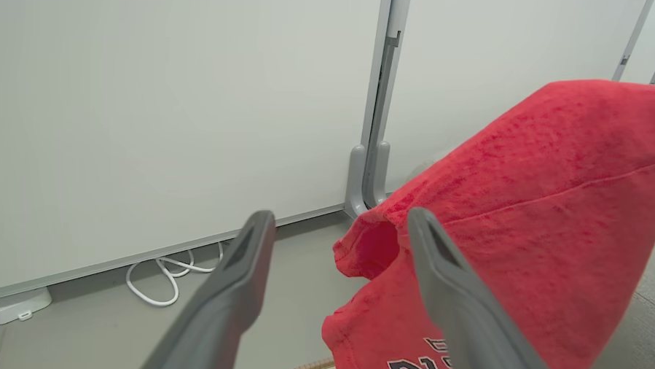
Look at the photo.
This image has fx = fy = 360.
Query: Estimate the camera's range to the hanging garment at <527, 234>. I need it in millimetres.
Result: 169
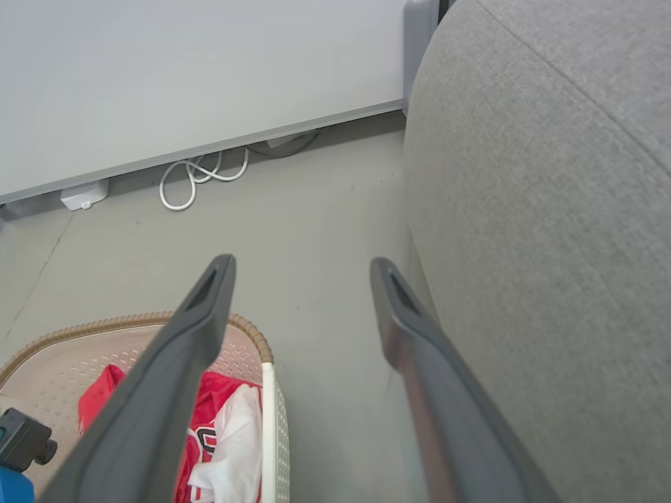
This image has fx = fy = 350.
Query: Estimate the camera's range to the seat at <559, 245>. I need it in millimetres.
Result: 147
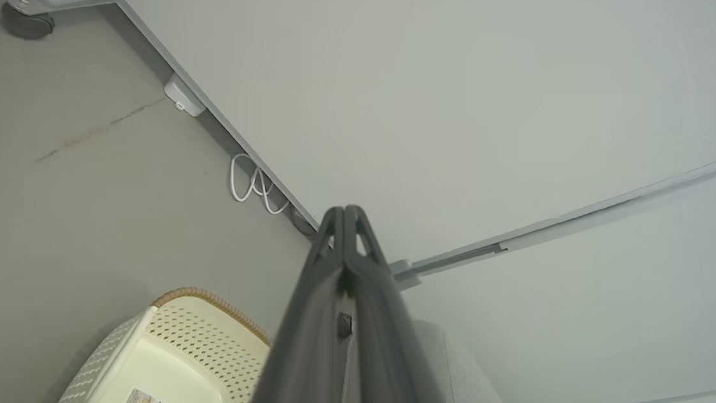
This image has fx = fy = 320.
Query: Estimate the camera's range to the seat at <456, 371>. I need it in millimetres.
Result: 623
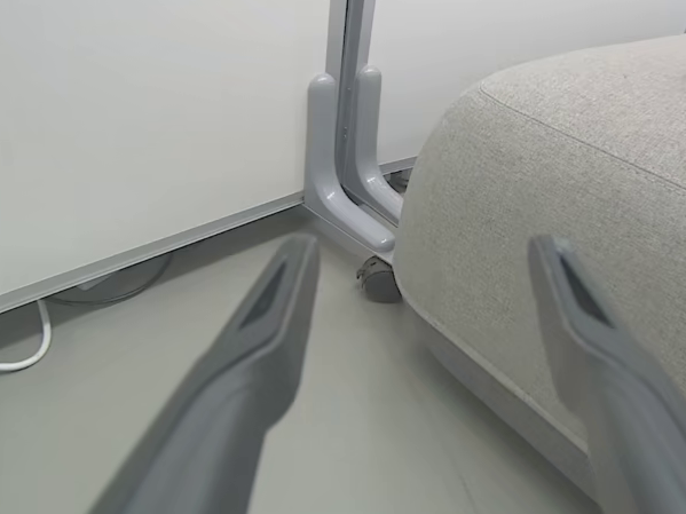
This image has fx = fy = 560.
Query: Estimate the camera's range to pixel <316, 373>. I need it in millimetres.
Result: 638
